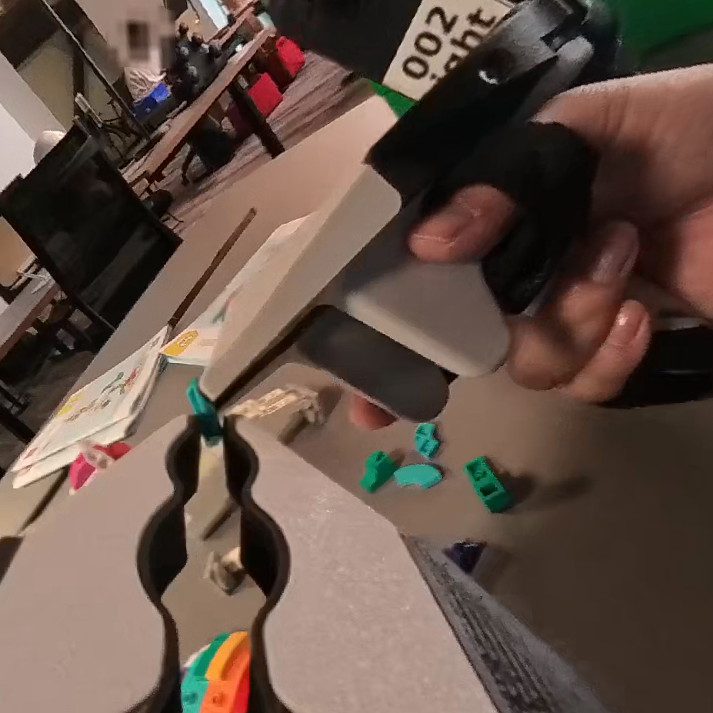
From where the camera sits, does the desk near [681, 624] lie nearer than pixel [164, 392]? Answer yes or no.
Yes.
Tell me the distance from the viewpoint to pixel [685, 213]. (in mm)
207
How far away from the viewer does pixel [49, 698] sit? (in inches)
2.3
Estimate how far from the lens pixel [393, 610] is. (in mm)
81
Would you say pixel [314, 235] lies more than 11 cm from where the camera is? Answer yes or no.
Yes.
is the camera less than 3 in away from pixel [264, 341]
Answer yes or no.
No.
